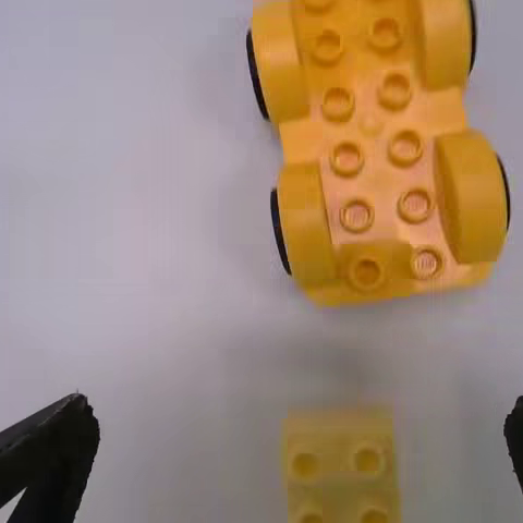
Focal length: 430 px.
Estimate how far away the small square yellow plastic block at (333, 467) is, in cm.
11.4
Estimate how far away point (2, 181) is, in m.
0.15
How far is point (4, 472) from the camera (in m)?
0.07
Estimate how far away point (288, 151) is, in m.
0.12
